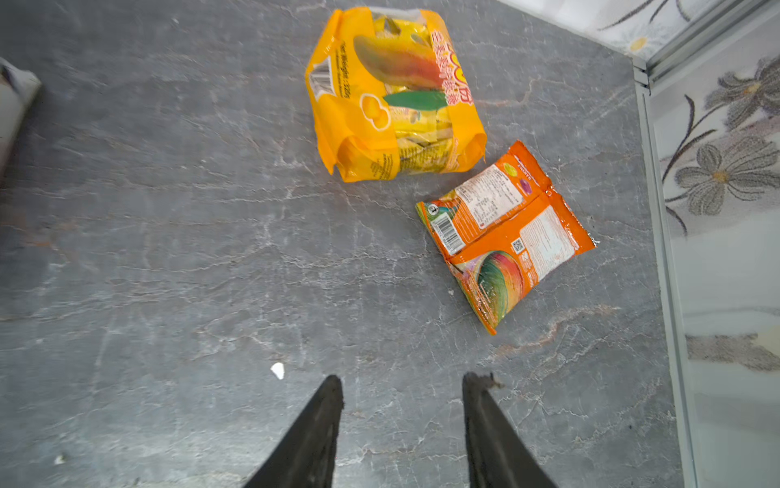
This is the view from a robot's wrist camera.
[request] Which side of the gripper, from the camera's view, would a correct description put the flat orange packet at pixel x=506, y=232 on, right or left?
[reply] right
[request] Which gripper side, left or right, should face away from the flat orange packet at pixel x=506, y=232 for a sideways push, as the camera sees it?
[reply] left
